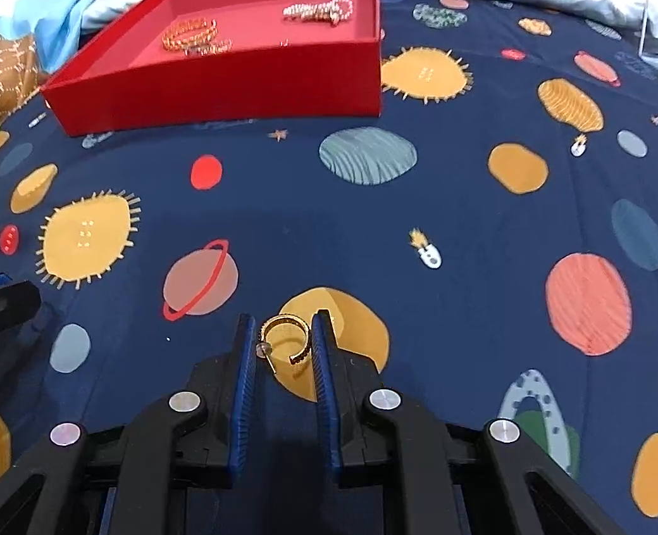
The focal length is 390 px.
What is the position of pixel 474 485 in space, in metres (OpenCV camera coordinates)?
(0.030, 0.044, 0.066)

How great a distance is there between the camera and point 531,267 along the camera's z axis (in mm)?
156

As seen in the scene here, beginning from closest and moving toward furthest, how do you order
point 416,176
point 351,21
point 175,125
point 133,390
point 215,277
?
1. point 133,390
2. point 215,277
3. point 416,176
4. point 175,125
5. point 351,21

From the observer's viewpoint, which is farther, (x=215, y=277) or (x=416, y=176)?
(x=416, y=176)

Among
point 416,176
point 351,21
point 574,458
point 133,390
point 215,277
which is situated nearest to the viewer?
point 574,458

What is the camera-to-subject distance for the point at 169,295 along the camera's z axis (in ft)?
0.54

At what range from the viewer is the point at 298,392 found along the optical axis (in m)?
0.14

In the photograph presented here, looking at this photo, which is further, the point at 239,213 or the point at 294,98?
the point at 294,98

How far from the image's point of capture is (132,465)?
0.180 ft

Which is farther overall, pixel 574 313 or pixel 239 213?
pixel 239 213

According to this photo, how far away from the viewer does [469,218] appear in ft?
0.57

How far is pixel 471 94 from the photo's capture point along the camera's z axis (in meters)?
0.23

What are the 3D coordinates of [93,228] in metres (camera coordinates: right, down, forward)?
(-0.132, -0.020, 0.191)

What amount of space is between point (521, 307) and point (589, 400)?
0.05m

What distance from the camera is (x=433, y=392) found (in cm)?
13.3

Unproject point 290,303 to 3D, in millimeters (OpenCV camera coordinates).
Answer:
(-15, 15, 158)

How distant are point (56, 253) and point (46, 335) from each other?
0.05 m

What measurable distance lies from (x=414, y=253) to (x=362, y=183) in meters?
0.05

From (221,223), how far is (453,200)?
112 mm

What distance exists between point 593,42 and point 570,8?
6.7 centimetres

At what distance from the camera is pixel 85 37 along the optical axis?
395mm

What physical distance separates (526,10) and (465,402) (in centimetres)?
39.8

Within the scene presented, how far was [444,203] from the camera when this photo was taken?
0.585ft
